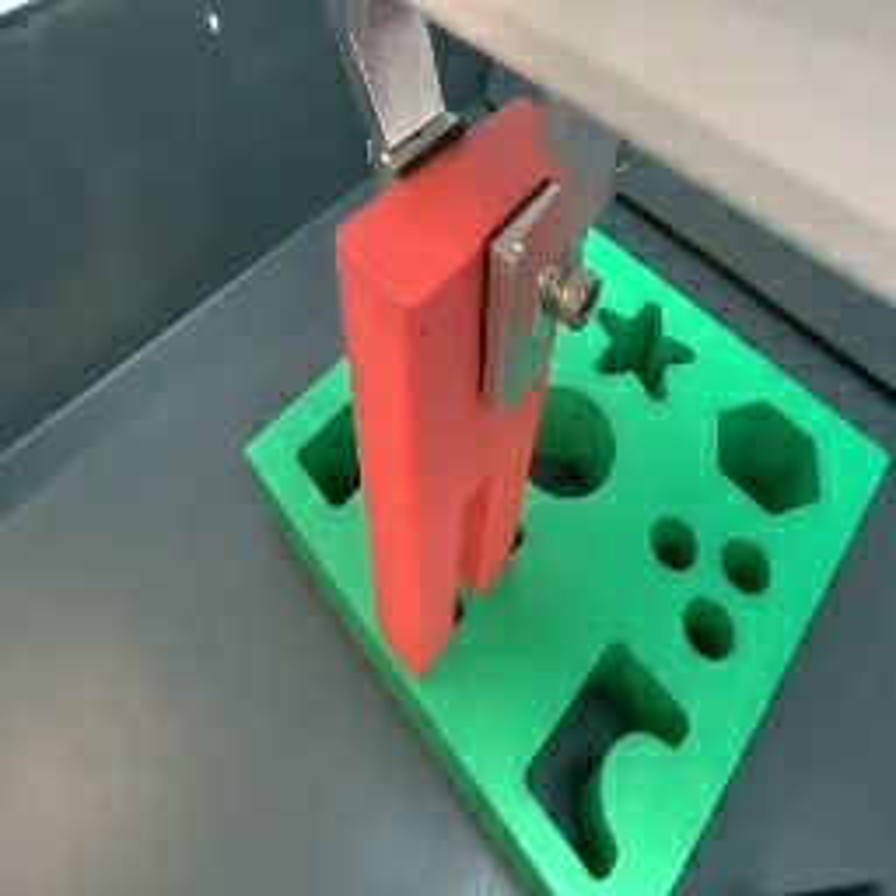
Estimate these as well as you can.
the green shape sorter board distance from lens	260 mm
